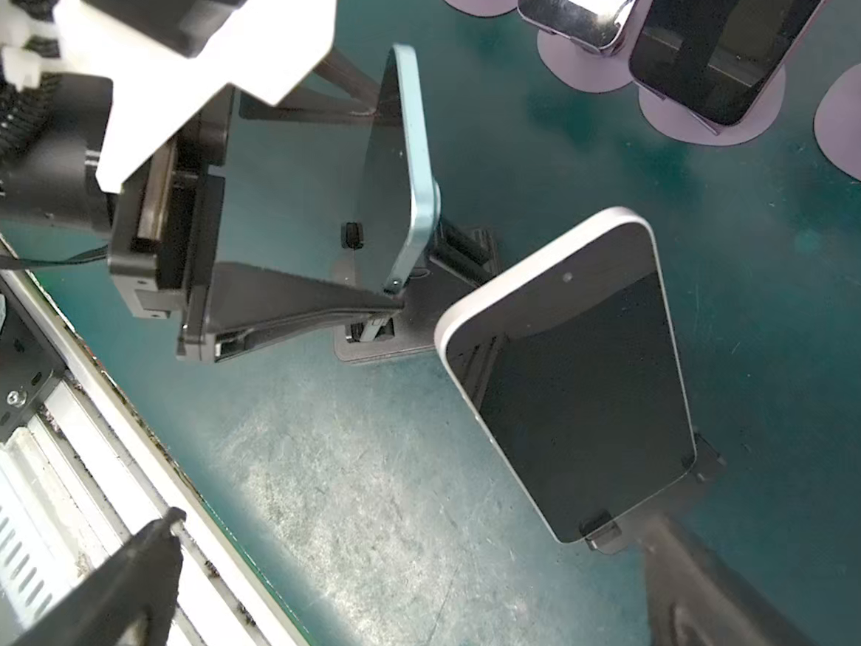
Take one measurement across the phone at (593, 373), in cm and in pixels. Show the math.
True span ≈ 7.1 cm
Endpoints: (490, 439), (670, 325)
Apparent span = sqrt((670 - 490)^2 + (439 - 325)^2) = 213 px
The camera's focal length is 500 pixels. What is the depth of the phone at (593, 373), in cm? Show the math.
Depth = focal length * true span / apparent span = 500 * 7.1 / 213 = 16.7 cm
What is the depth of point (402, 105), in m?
0.16
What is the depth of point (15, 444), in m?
0.37
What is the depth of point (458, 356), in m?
0.15
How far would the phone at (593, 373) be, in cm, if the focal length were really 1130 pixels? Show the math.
Depth = focal length * true span / apparent span = 1130 * 7.1 / 213 = 37.7 cm
